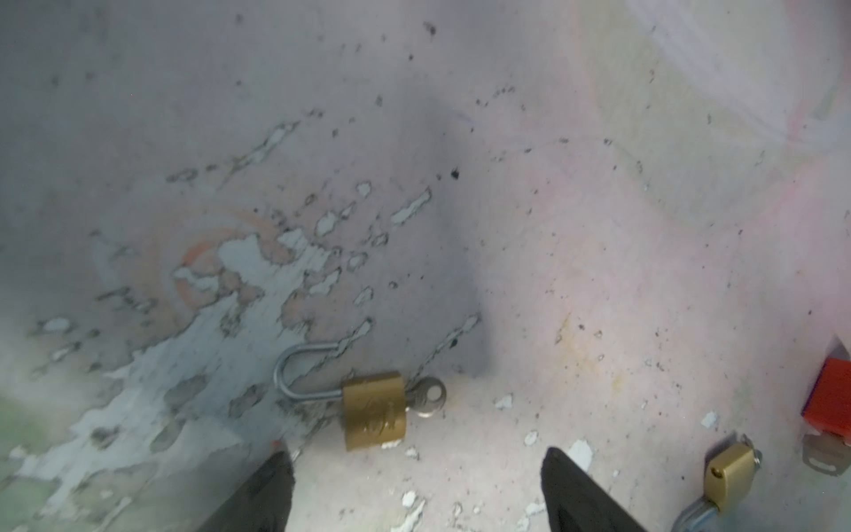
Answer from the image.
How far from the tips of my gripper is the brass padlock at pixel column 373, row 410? About 1.9 centimeters straight-line.
